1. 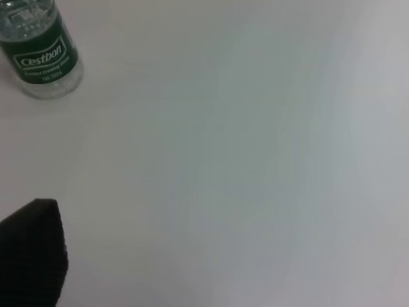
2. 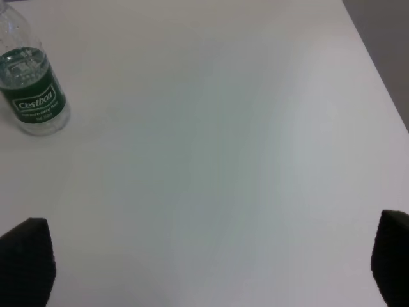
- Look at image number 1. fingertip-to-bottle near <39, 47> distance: 22.4 centimeters
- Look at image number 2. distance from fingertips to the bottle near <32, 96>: 22.5 centimeters
